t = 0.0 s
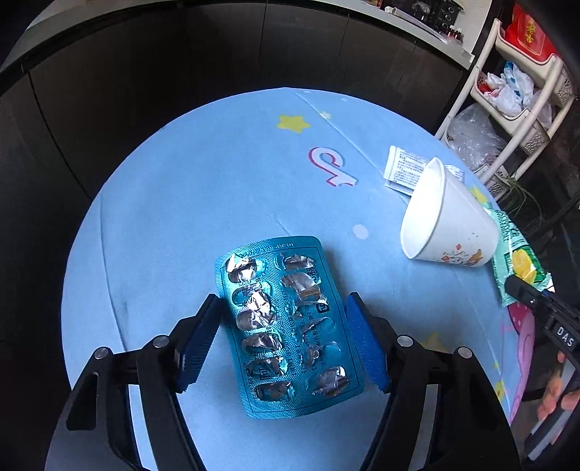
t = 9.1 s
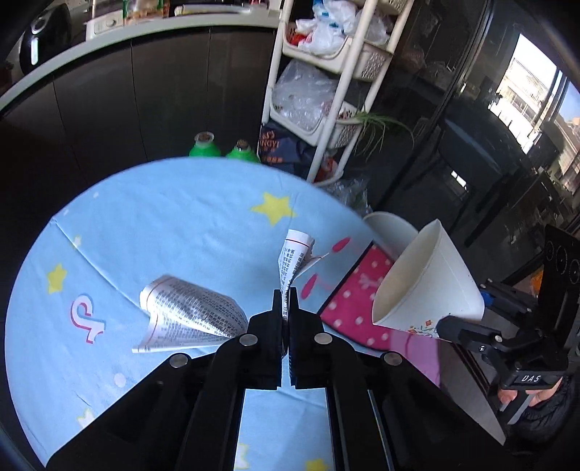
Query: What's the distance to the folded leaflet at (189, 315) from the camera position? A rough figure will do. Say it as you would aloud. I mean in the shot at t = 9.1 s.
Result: Eleven centimetres
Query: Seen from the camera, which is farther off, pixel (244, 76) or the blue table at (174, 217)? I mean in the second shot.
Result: Pixel (244, 76)
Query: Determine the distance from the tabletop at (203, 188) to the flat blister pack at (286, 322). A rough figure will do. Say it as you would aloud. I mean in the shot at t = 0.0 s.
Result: Twelve centimetres
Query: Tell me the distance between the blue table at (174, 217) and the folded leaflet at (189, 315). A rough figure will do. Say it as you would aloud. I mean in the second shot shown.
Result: Sixteen centimetres
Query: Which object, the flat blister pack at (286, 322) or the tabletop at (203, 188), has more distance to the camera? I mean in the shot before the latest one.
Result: The tabletop
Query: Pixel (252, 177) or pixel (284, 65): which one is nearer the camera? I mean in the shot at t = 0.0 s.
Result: Pixel (252, 177)
